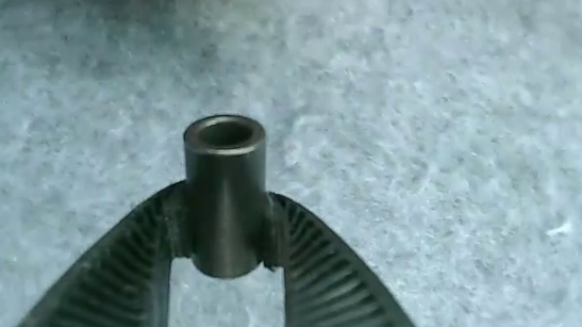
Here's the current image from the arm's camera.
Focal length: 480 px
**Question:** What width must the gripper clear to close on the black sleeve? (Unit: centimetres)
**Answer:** 1.9 cm

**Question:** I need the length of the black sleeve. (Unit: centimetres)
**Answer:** 3.8 cm

